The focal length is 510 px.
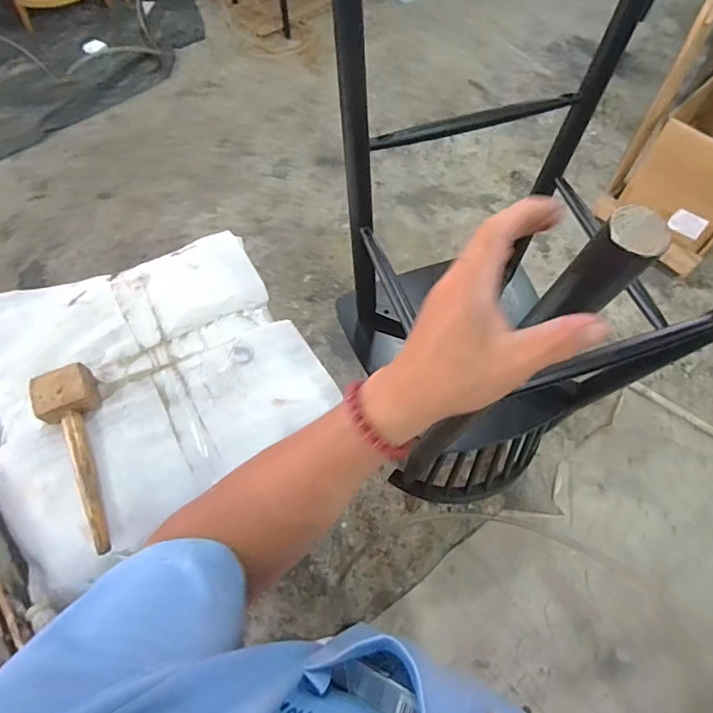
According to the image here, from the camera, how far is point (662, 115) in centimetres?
156.5

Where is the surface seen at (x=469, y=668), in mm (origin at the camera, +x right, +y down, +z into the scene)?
(266, 732, 1190)

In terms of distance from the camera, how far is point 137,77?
2.428 metres

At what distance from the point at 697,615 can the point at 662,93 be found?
1.462 meters

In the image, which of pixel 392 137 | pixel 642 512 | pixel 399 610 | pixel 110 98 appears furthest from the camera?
pixel 110 98

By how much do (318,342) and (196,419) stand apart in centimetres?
85.1

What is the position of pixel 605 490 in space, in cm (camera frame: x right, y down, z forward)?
(69.4, 37.3, 141.4)

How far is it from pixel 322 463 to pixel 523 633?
1.169m

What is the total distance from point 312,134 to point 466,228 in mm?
701

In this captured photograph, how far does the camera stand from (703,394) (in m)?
1.569

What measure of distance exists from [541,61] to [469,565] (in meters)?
2.337

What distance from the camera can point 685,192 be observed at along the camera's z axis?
162.6 cm

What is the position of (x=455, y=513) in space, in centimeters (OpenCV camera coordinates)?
(26.4, 42.1, 136.0)

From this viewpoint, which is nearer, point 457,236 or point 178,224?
point 178,224

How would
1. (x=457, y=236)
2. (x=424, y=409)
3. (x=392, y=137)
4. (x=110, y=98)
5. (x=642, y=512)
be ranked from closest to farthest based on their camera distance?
(x=424, y=409) → (x=392, y=137) → (x=642, y=512) → (x=457, y=236) → (x=110, y=98)

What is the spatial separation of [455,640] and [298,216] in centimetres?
147.9

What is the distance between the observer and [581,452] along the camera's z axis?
1.472 metres

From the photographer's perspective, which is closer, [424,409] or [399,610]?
[424,409]

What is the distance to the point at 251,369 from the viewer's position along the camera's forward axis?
2.682 feet

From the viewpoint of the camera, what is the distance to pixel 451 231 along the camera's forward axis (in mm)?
2022

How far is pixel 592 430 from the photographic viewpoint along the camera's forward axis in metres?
1.501

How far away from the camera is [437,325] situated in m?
0.304

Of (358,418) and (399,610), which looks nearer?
(358,418)
